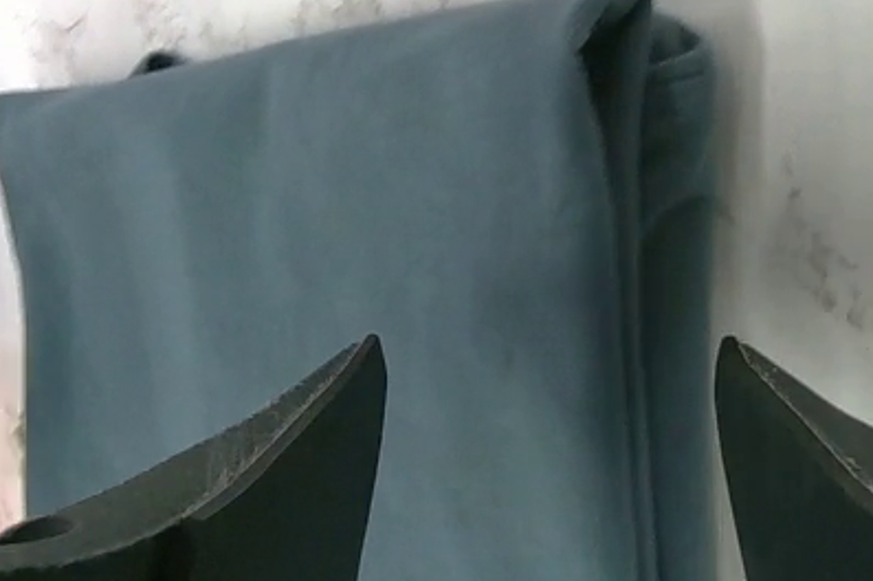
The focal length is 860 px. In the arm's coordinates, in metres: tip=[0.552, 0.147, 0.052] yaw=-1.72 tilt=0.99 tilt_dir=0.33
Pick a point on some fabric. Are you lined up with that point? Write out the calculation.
Fabric: pixel (471, 185)
Going straight down, the gripper lands at: (553, 363)
Offset right in the image ≈ -0.018 m
Offset up in the image ≈ 0.031 m
Image right, in the arm's axes = (cos(yaw), sin(yaw)) = (cos(-1.72), sin(-1.72)) = (-0.149, -0.989)
Image up, in the arm's axes = (-sin(yaw), cos(yaw)) = (0.989, -0.149)
Move = offset right * image right + offset up * image up = -0.018 * (-0.149, -0.989) + 0.031 * (0.989, -0.149) = (0.033, 0.013) m
Target = tip + move = (0.552, 0.147) + (0.033, 0.013) = (0.585, 0.160) m
Length of the move = sqrt(0.033^2 + 0.013^2) = 0.035 m
Lined up (within 0.02 m)? 0.035 >= 0.02, so no
